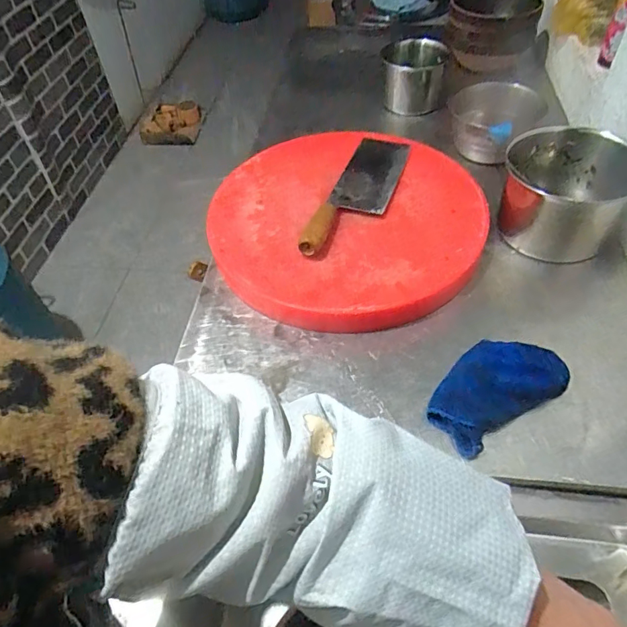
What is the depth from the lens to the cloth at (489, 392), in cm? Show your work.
Opposite edges: (438, 428), (547, 349)
Physical size across the view ≈ 15.2 cm
Size in pixels = sqrt((547 - 438)^2 + (428 - 349)^2) = 135 px
Focal length ≈ 480 px
Depth = focal length * physical size / size in pixels = 480 * 15.2 / 135 = 54.0 cm
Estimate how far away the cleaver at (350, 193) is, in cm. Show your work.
Opposite edges: (394, 141), (317, 256)
Physical size across the view ≈ 20.5 cm
Size in pixels = sqrt((394 - 317)^2 + (256 - 141)^2) = 138 px
Depth = focal length * physical size / size in pixels = 480 * 20.5 / 138 = 71.3 cm
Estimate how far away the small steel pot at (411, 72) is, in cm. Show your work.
Opposite edges: (415, 37), (415, 117)
Physical size across the view ≈ 15.7 cm
Size in pixels = 117 - 37 = 80 px
Depth = focal length * physical size / size in pixels = 480 * 15.7 / 80 = 94.2 cm
